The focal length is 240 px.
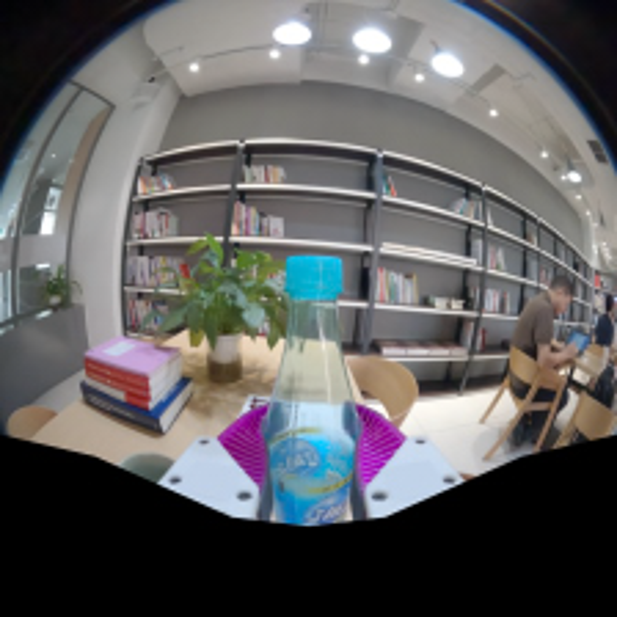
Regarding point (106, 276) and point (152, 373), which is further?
point (106, 276)

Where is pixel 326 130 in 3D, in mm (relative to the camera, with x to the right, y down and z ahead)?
(157, -1642, 1784)

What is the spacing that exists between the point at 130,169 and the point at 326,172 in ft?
6.03

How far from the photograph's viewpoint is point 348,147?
61.47 inches

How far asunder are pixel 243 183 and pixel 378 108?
5.273ft

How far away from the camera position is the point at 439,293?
2045 millimetres

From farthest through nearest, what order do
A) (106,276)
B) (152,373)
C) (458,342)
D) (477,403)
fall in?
(458,342) > (477,403) > (106,276) > (152,373)

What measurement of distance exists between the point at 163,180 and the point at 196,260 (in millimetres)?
838

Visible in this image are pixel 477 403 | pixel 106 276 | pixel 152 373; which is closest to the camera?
pixel 152 373

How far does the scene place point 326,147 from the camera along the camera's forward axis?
1.60 meters

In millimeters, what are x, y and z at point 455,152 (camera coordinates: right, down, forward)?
(1585, -1677, 1805)

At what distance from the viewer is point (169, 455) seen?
0.930ft

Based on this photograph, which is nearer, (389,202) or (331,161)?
(389,202)

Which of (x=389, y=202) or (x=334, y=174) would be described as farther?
(x=334, y=174)

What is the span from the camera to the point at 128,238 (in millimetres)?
1638

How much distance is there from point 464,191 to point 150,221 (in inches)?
119.56

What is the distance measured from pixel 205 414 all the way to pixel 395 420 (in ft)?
1.45

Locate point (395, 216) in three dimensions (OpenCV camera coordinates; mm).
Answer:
(751, -802, 1912)

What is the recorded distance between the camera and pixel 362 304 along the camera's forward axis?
1.73 meters

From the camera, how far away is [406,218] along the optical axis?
1917 millimetres

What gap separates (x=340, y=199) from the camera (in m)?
1.84

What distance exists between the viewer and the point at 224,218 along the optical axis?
188.6 cm

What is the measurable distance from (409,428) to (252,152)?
2.55 m
